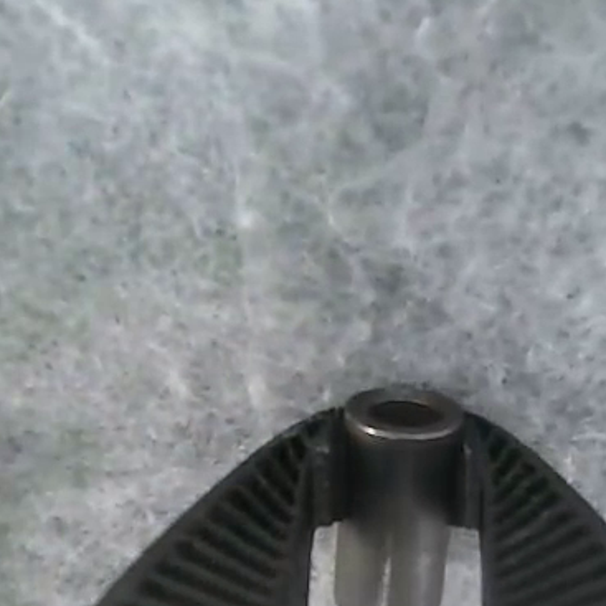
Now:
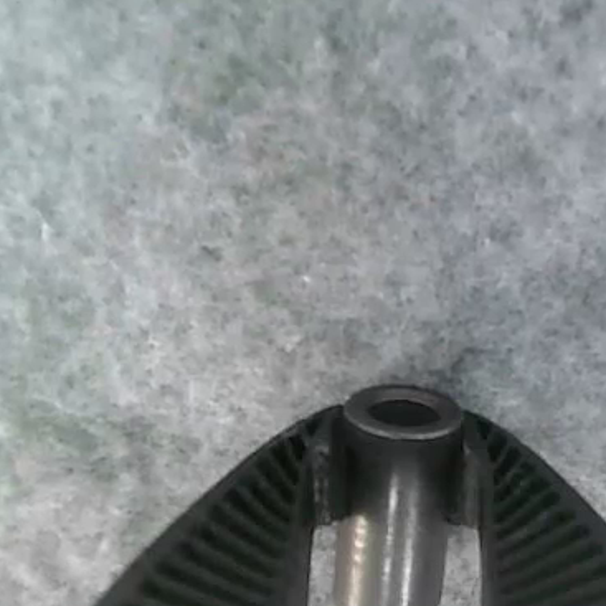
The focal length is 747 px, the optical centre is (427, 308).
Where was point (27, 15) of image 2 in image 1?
out of view
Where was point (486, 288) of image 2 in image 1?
out of view
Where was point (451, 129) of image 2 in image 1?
out of view
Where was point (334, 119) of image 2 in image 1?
out of view
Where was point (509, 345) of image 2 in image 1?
out of view
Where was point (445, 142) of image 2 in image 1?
out of view
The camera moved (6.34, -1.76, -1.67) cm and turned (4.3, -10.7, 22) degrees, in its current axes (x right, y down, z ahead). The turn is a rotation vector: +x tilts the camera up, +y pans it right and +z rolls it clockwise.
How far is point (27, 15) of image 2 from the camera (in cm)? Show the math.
In image 1: out of view, so can't triangulate
Depth: about 10.9 cm
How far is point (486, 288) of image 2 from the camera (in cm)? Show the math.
In image 1: out of view, so can't triangulate
Depth: about 11.6 cm
